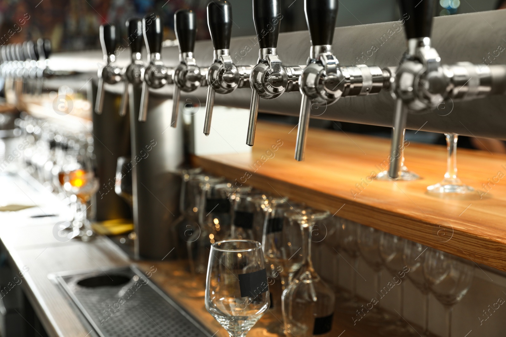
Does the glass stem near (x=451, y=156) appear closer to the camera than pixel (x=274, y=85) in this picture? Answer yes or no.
No
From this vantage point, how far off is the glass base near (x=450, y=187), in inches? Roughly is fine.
Approximately 49 inches
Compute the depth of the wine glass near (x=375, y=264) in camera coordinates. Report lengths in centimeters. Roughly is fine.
Approximately 137 centimeters
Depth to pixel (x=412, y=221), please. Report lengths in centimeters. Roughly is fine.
Approximately 112 centimeters
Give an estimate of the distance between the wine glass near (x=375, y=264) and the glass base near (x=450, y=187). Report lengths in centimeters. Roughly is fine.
Approximately 21 centimeters
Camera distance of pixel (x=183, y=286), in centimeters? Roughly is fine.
Approximately 167 centimeters
